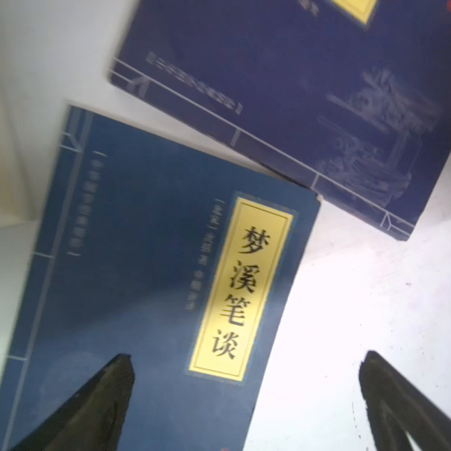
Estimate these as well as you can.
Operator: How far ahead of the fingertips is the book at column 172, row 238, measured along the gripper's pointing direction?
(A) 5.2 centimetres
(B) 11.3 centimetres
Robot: A
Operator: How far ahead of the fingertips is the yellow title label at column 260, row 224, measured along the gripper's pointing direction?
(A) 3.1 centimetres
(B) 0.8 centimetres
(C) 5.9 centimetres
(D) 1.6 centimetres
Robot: C
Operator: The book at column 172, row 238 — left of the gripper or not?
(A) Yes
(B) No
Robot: A
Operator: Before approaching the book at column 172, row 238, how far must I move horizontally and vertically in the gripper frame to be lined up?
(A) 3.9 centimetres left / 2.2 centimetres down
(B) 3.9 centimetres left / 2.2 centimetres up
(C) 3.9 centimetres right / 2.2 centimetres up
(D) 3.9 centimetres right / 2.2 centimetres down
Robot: B
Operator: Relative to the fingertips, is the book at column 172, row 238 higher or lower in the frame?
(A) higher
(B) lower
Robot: A
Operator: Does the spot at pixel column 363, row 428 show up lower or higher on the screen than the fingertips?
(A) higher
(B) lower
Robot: B
